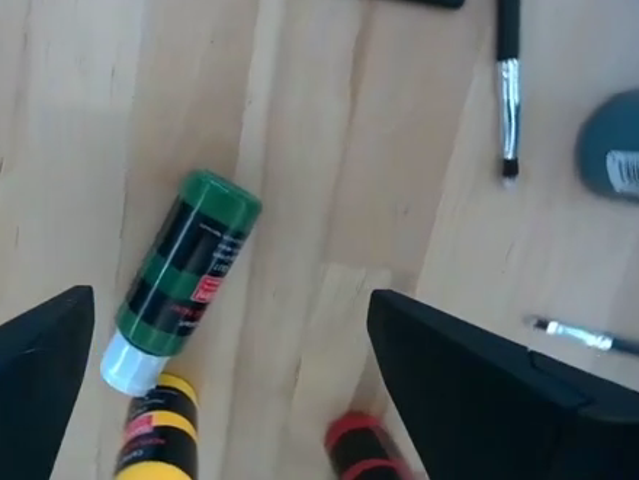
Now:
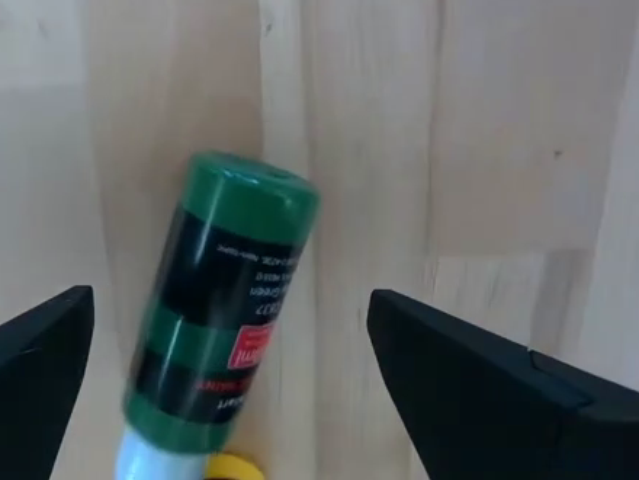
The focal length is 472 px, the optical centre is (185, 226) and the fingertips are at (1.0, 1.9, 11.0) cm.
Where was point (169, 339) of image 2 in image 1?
[157, 274]
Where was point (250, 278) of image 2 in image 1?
[214, 246]
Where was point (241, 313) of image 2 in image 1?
[205, 266]
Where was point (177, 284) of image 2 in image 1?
[170, 242]
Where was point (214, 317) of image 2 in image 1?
[188, 266]
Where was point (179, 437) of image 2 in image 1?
[152, 340]
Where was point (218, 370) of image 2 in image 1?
[184, 299]
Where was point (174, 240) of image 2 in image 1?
[173, 216]
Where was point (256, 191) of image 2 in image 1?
[226, 196]
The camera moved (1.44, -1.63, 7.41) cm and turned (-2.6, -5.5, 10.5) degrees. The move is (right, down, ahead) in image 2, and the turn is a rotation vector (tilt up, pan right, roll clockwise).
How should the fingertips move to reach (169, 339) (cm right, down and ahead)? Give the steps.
Match in image 1: (157, 274)
Lens distortion: small
With the camera's turn undone = (157, 274) rotated by (2.6, 5.5, -10.5) degrees = (209, 253)
Parallax in y = 253 - 339 = -86 px
Pixels from centre = 253 - 226 = 27 px
Depth = (focal length · move down - pixels from centre · move ahead) / parallax = (472 · (-1.63) - 27 · 7.41) / (-86) = (-769.36 - 200.07) / (-86) = -969.43 / (-86) = 11.3 cm
Right of the camera = (x - centre x) · depth / focal length = (169 - 185) · 11.3 / 472 = -0.4 cm
Down from the camera = (y - centre y) · depth / focal length = (339 - 226) · 11.3 / 472 = 2.7 cm
Offset = (right, down, depth) - fingertips = (-0.4, 2.7, 11.3) - (1.0, 1.9, 11.0) = (-1.4, 0.8, 0.3) cm
Would the fingertips close on that exact spot? yes
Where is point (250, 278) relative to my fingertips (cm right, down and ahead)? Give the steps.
Match in image 1: (214, 246)
Lens distortion: small
With the camera's turn undone = (214, 246) rotated by (2.6, 5.5, -10.5) degrees = (261, 215)
Parallax in y = 215 - 278 = -63 px
Pixels from centre = 215 - 226 = -11 px
Depth = (focal length · move down - pixels from centre · move ahead) / parallax = (472 · (-1.63) - (-11) · 7.41) / (-63) = (-769.36 - (-81.51)) / (-63) = -687.85 / (-63) = 10.9 cm
Right of the camera = (x - centre x) · depth / focal length = (250 - 185) · 10.9 / 472 = 1.5 cm
Down from the camera = (y - centre y) · depth / focal length = (278 - 226) · 10.9 / 472 = 1.2 cm
Offset = (right, down, depth) - fingertips = (1.5, 1.2, 10.9) - (1.0, 1.9, 11.0) = (0.5, -0.7, -0.1) cm
Would the fingertips close on that exact spot? yes
